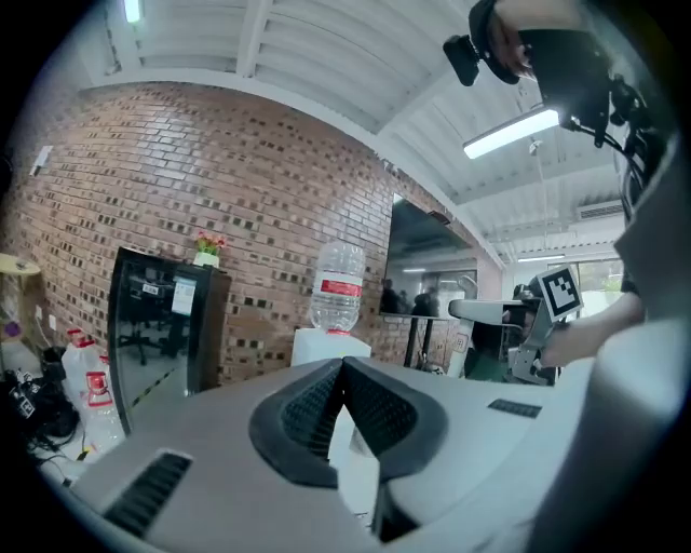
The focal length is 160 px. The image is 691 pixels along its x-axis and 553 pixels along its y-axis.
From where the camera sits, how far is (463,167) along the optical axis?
183.2 cm

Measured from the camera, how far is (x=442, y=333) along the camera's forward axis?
1.91 meters

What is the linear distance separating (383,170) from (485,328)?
1761mm

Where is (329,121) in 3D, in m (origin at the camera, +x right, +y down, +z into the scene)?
(-0.163, -1.446, 1.214)

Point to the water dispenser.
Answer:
(330, 323)

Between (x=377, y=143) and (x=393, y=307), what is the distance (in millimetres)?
1745

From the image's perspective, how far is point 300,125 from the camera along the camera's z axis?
42.15 inches

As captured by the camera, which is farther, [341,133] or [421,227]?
[341,133]

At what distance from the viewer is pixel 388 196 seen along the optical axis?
59.16 inches

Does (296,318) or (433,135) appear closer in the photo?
(296,318)

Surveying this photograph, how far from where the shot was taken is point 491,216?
2638 mm

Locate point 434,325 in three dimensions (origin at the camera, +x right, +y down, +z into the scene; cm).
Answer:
(106.7, 63.8, 180.4)

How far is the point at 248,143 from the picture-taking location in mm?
873

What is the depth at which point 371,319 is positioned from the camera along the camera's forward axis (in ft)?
4.31

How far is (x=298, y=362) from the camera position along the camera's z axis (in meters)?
0.73

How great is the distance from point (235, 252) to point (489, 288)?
4772mm

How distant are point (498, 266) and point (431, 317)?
4.86 m

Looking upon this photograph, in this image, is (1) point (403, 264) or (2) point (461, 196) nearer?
(1) point (403, 264)
